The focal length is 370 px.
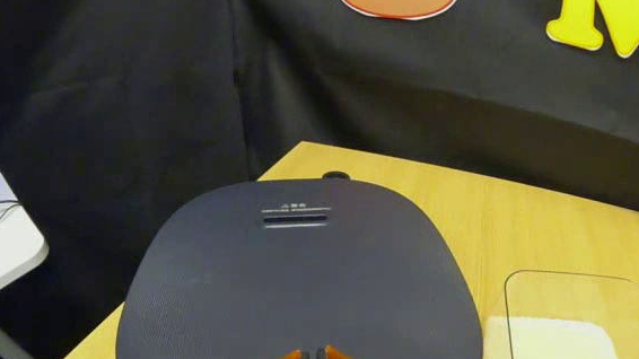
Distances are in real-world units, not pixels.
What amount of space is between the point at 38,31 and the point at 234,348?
33.06 inches

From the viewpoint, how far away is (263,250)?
207 mm

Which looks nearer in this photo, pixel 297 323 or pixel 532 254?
pixel 297 323

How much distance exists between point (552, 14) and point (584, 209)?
420mm

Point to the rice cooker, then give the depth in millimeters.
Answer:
[298, 281], 184 millimeters

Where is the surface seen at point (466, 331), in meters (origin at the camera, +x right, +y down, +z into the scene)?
(0.074, 0.085, 0.153)

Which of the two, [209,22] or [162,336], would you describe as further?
[209,22]

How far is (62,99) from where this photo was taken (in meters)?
0.65

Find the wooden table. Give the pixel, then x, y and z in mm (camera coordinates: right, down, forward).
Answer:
(558, 213), at (439, 63, 552)

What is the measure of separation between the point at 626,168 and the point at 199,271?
0.75 meters

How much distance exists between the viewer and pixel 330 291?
0.18 meters

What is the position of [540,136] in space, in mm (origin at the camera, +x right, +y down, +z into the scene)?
(419, -102, 589)

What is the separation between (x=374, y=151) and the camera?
2.638ft

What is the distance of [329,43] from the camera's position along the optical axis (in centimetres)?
71.4

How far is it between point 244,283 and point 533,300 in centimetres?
37.9

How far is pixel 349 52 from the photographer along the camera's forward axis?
0.70 m

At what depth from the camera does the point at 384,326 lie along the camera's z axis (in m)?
0.16

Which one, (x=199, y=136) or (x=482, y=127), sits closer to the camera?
(x=482, y=127)

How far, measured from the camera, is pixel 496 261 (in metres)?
0.45
